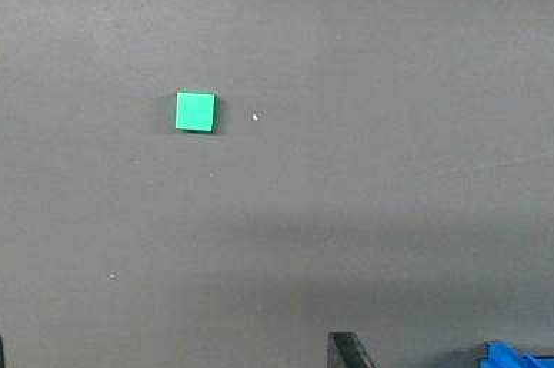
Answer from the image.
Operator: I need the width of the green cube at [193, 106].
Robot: 37 millimeters.
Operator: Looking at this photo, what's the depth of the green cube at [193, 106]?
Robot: 549 millimeters.
